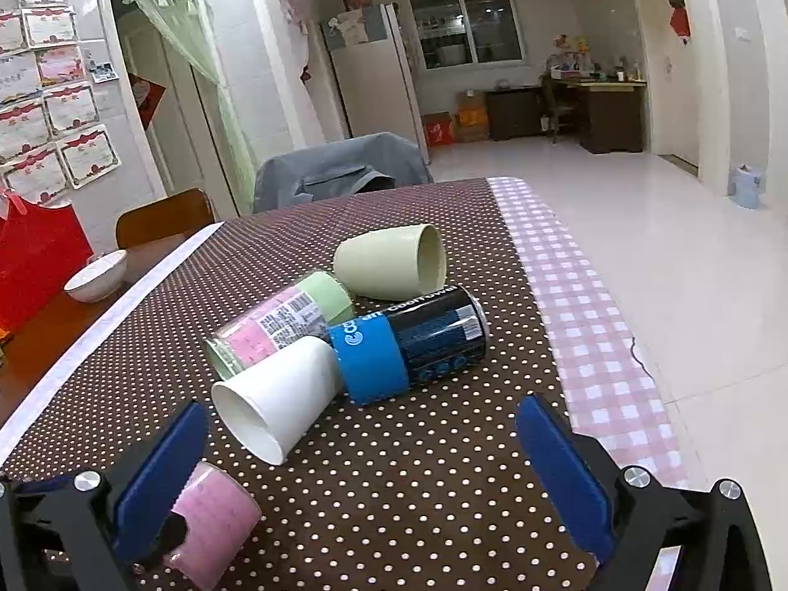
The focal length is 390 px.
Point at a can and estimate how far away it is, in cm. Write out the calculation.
Location: (423, 340)
Edges: (340, 369), (485, 318)
Size in pixels = √((485 − 340)² + (369 − 318)²) = 154 px
True size ≈ 11.1 cm
Depth = focal length × true size / size in pixels = 390 × 11.1 / 154 = 28.1 cm
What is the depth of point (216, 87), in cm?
209.6
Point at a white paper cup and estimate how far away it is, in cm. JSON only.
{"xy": [267, 405], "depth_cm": 23.8}
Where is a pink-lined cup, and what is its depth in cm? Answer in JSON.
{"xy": [219, 512], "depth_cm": 18.6}
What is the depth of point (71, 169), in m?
1.099
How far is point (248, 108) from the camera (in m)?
2.253
